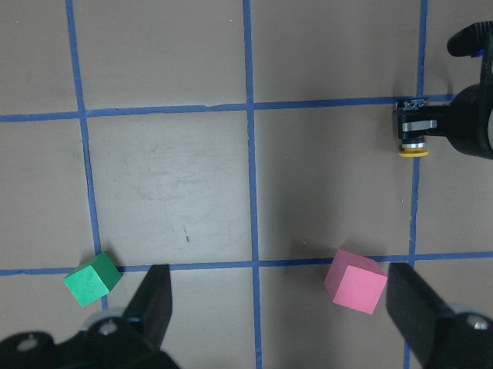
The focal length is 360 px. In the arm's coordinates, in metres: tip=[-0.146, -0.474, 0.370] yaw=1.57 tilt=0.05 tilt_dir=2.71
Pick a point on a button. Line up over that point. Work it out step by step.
Button: pixel (414, 145)
Going straight down, the gripper lands at: (262, 168)
Error right in the image ≈ 0.206 m
Error up in the image ≈ 0.031 m
Image right, in the arm's axes = (cos(yaw), sin(yaw)) = (cos(1.57), sin(1.57)) = (0.001, 1.000)
Image up, in the arm's axes = (-sin(yaw), cos(yaw)) = (-1.000, 0.001)
Move = error right * image right + error up * image up = 0.206 * (0.001, 1.000) + 0.031 * (-1.000, 0.001) = (-0.031, 0.206) m
Goal = tip + move = (-0.146, -0.474) + (-0.031, 0.206) = (-0.177, -0.268) m
Length of the move = sqrt((-0.031)^2 + 0.206^2) = 0.208 m
Lined up to begin with (within 0.02 m)? 0.208 >= 0.02, so no
